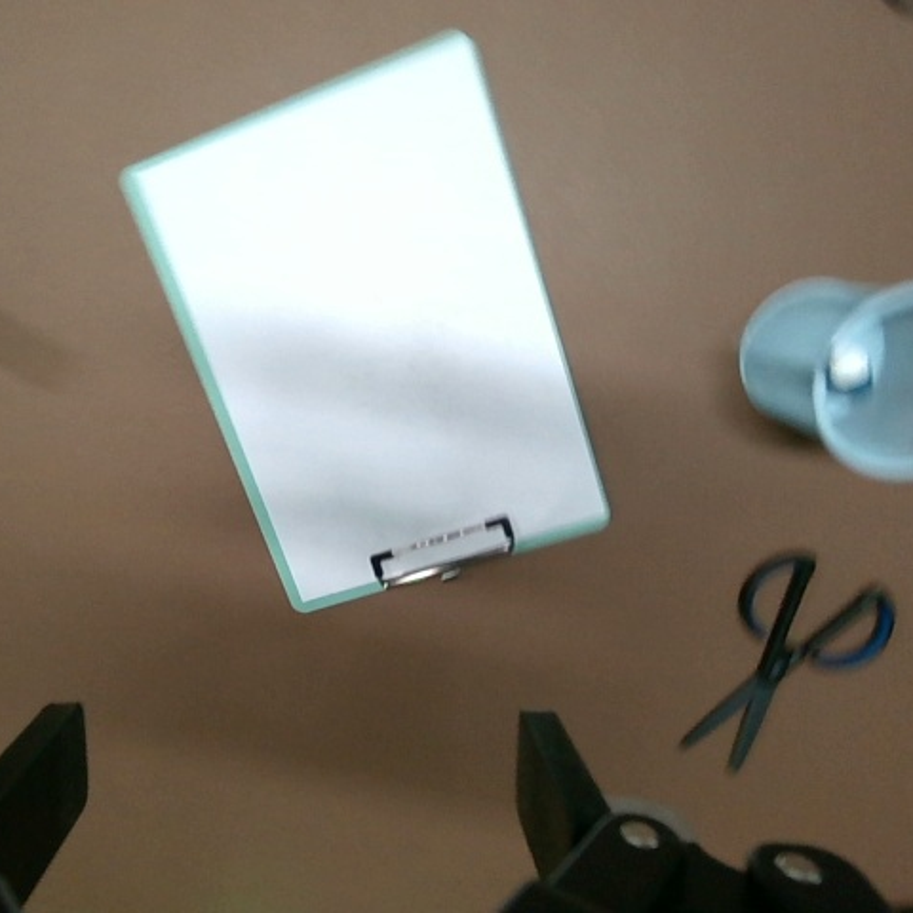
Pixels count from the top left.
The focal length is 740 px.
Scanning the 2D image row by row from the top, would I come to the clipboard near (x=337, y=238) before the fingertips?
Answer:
Yes.
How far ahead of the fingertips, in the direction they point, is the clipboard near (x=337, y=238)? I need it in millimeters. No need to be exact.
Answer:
305 mm.
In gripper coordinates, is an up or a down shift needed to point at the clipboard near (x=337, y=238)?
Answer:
Up.
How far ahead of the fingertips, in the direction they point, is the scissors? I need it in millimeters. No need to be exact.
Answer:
310 mm.
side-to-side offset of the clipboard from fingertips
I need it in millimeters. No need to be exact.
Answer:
Right 2 mm.
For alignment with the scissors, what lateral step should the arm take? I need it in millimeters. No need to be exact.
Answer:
Right 297 mm.
